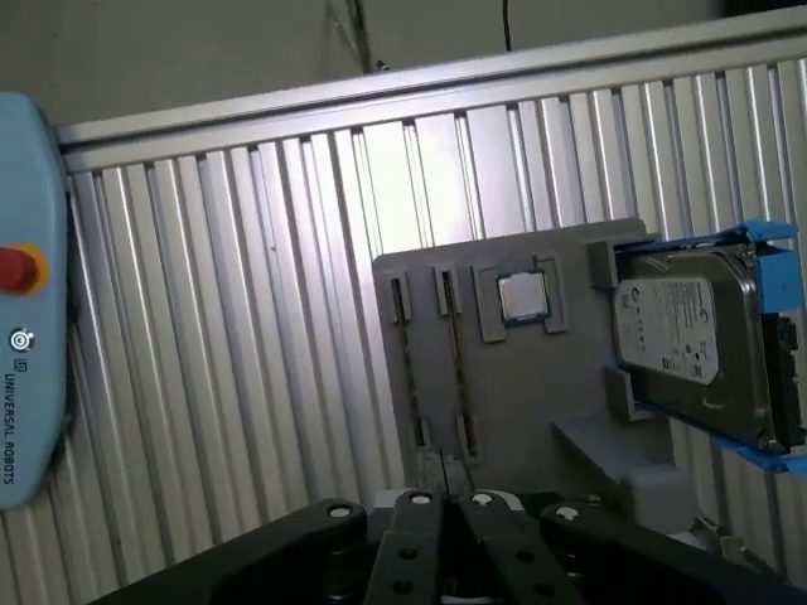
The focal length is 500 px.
Query: If a cursor that belongs on the processor chip at column 521, row 298 sat on the hard drive instead, which way would it be off, right or left?
Result: Right
Query: From the point of view of a person staring straight into this camera, is the hard drive toward their right or left?
Result: Left
